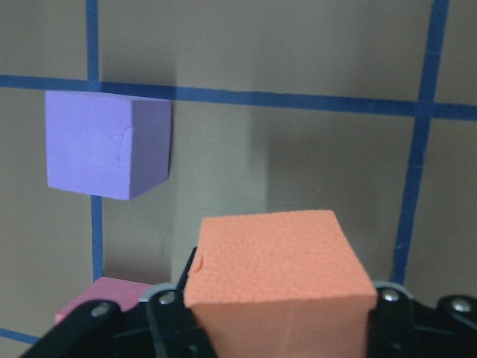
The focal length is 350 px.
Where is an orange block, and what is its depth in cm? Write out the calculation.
Location: (279, 287)
Endpoints: (187, 284), (371, 284)
Apparent size = 371 - 187 = 184 px
Physical size ≈ 5.7 cm
Distance from the camera = focal length · physical size / apparent size = 350 · 5.7 / 184 = 10.8 cm
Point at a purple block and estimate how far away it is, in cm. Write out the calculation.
Location: (108, 141)
Endpoints: (46, 142), (168, 149)
Apparent size = √((168 - 46)² + (149 - 142)²) = 122 px
Physical size ≈ 7.8 cm
Distance from the camera = focal length · physical size / apparent size = 350 · 7.8 / 122 = 22.4 cm
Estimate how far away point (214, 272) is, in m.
0.11
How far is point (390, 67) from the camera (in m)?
0.23
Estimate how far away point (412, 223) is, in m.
0.24
